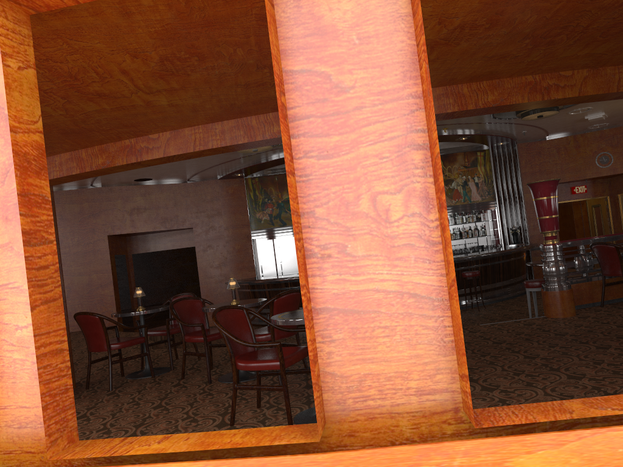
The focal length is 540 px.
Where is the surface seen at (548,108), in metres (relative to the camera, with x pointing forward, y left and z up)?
(9.39, -4.12, 2.31)

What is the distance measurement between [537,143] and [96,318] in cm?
1173

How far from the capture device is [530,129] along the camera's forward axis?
39.5 feet

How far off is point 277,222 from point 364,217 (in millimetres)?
11955

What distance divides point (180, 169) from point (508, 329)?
26.0 ft

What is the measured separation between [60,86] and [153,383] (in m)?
3.34

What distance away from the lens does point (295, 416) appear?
3.77 m

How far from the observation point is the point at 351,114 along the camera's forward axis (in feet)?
5.44

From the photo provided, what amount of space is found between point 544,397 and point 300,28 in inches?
116

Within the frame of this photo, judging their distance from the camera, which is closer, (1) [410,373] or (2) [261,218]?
(1) [410,373]

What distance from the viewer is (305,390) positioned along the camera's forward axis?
446 centimetres

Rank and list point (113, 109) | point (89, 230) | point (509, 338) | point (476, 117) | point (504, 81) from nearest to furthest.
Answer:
point (113, 109) < point (504, 81) < point (509, 338) < point (476, 117) < point (89, 230)

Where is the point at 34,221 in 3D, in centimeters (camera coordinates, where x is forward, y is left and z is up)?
(171, 88, 6)

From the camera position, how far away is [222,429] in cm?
370

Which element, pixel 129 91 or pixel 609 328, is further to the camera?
pixel 609 328

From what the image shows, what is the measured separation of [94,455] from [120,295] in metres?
23.4

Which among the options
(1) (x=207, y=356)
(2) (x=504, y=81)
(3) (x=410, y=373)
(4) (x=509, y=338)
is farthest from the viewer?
(4) (x=509, y=338)

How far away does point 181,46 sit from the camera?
2.72 m

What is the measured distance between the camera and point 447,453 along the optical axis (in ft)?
4.65

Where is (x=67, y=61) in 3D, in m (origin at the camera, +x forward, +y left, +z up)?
(2.74, 1.24, 0.91)

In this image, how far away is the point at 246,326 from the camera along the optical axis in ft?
13.4

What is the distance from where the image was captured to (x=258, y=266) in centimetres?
1372

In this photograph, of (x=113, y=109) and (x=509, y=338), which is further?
(x=509, y=338)
